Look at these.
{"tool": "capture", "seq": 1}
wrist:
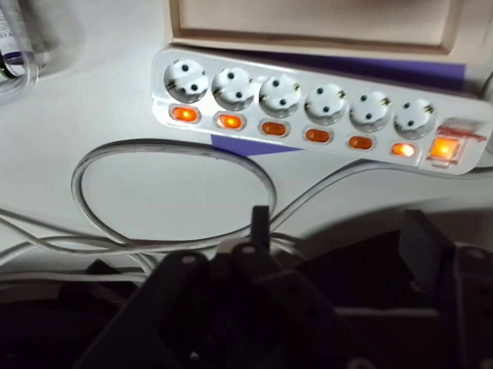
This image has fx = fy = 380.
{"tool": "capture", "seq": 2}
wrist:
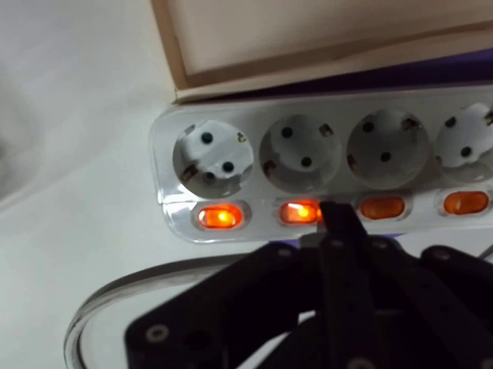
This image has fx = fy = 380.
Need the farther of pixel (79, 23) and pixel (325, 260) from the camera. Pixel (79, 23).
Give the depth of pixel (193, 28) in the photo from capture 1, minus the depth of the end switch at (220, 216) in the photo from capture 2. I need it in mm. 154 mm.
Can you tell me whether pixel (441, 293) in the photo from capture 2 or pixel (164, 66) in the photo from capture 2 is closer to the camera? Pixel (441, 293) in the photo from capture 2.
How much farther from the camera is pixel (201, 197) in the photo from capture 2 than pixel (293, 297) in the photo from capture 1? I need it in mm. 100 mm.
